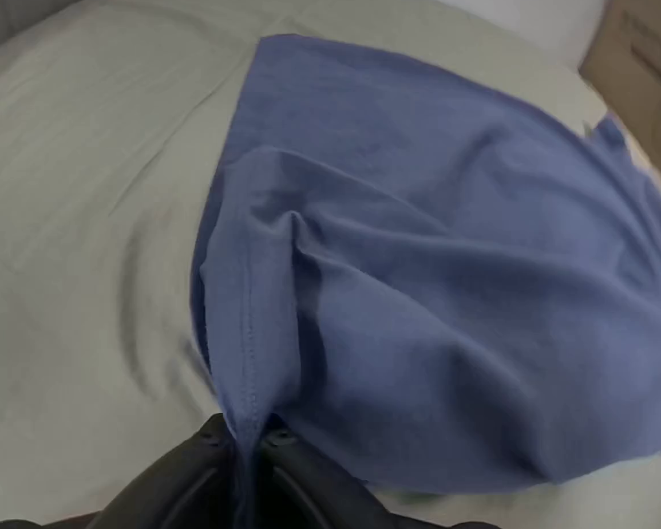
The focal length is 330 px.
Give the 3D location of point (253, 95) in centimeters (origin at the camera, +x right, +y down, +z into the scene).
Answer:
(-5.0, -12.4, 21.3)

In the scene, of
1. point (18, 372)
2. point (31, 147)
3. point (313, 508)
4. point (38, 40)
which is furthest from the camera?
point (38, 40)

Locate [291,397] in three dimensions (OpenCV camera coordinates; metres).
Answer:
(-0.012, 0.047, 0.109)

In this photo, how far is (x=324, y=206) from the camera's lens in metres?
0.16

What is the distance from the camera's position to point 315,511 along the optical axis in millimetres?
57

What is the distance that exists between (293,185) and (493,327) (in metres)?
0.12

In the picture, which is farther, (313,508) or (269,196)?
(269,196)

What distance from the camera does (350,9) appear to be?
42.3 centimetres

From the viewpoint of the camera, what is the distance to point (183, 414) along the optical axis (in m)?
0.10

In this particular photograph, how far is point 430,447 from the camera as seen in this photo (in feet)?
0.38

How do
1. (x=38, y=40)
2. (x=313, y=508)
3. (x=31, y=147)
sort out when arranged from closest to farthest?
(x=313, y=508)
(x=31, y=147)
(x=38, y=40)

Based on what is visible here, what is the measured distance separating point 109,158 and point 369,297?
0.555ft

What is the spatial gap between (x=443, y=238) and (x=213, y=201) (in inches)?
4.67

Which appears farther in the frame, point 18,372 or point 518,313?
point 518,313

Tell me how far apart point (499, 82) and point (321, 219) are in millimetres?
397

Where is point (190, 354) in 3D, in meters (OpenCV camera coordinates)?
(-0.053, 0.035, 0.114)

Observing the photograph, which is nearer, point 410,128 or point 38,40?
point 410,128

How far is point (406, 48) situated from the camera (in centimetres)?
34.7

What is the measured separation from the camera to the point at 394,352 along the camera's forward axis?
122mm

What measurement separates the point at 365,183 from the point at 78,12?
25.54 inches

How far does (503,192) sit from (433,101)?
0.313 feet

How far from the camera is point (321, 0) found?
43.3 cm

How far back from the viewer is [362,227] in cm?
15.6
